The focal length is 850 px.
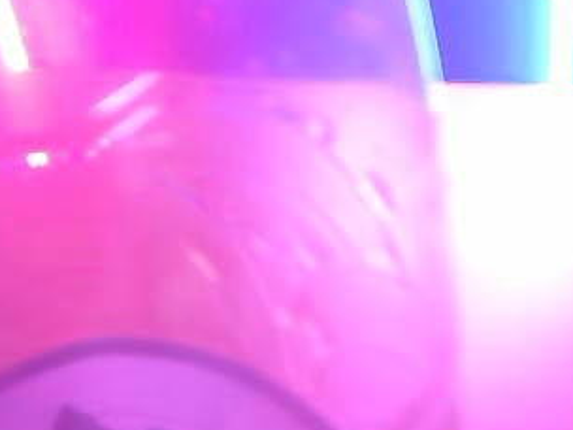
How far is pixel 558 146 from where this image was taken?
51.4 cm

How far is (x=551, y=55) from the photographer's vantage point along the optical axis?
178.9cm

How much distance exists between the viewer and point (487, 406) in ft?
1.00

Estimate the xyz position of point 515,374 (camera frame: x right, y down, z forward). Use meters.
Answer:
(0.085, 0.059, 0.319)

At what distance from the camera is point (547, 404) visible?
30.1 cm

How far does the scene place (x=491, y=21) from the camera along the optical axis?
71.90 inches

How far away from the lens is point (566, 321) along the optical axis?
0.35m

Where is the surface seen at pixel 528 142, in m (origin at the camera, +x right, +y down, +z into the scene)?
(0.143, -0.042, 0.526)

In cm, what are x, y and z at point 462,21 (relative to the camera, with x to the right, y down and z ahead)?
(36.2, -39.6, 185.8)

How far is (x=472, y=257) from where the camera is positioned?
40.4 centimetres

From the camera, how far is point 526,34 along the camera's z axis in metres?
1.80

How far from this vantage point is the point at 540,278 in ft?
1.25
